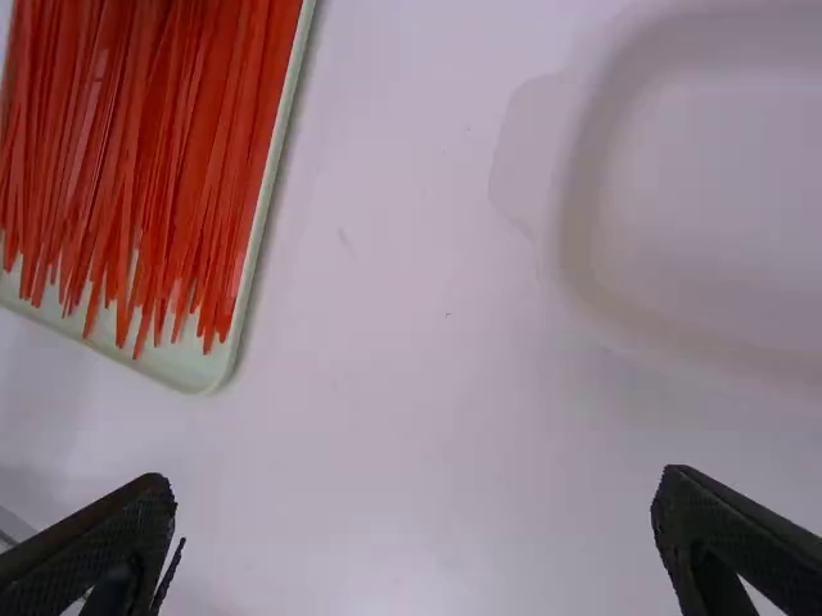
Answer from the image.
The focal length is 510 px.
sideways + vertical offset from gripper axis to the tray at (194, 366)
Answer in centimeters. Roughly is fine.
Left 14 centimeters, then down 10 centimeters.
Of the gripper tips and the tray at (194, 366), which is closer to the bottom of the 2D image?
The gripper tips.
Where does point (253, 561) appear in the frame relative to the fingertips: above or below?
Below.
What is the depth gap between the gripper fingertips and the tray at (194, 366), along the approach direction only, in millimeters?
About 206 millimeters.
